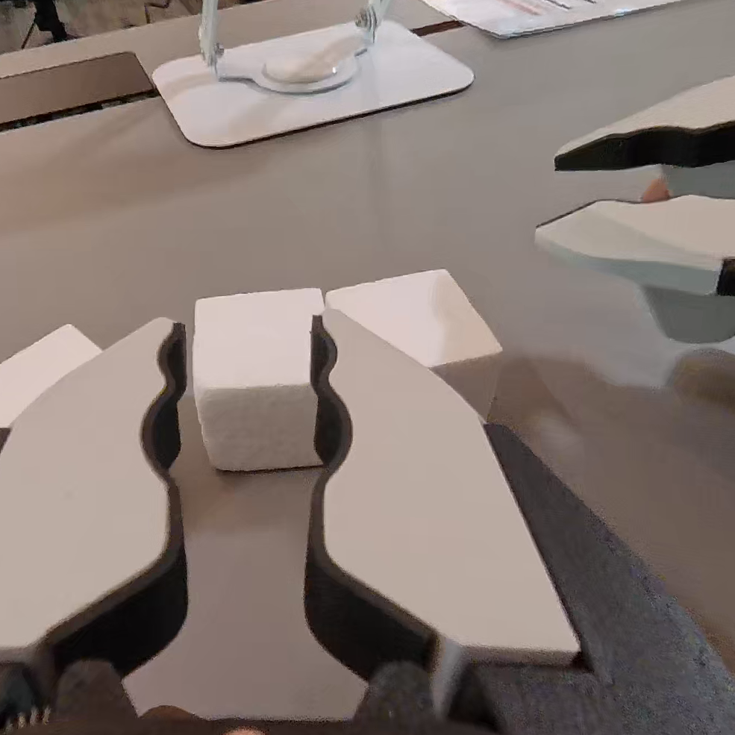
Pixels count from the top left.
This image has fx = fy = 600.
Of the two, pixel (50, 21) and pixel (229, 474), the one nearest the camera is pixel (229, 474).
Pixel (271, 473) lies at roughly 23 centimeters from the camera.
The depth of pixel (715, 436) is 26 centimeters.
